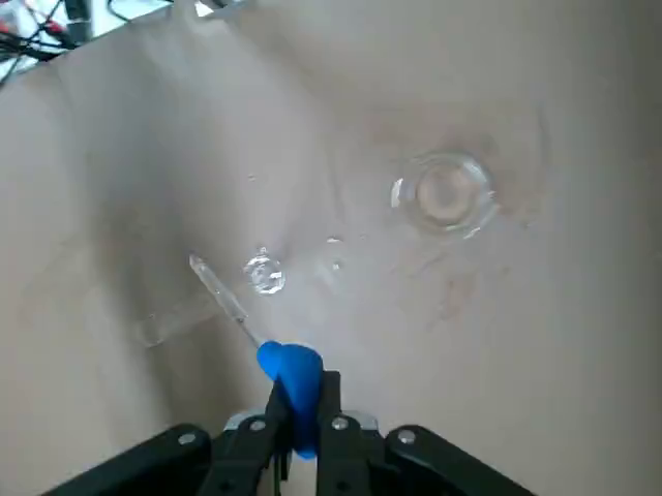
Query: How far do the arm's fingertips sit from the pipette at (271, 346)? Reply in plain English.
Result: Around 0.9 inches, I'd say.
